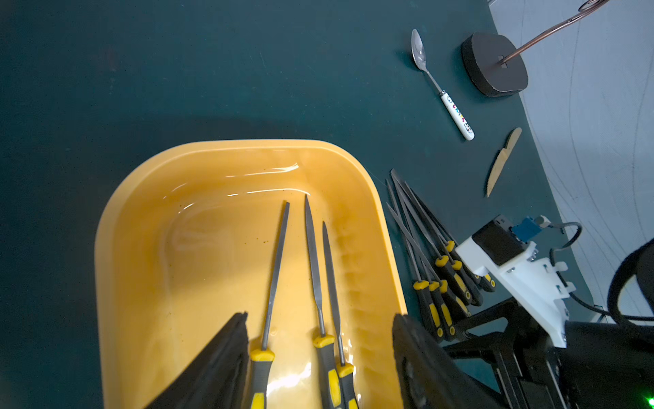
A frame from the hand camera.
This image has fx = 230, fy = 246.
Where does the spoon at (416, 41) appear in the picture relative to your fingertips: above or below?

above

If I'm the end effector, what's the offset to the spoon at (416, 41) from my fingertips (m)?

right: 0.138 m, up: 0.130 m and forward: 0.342 m

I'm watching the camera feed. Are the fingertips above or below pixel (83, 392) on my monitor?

above

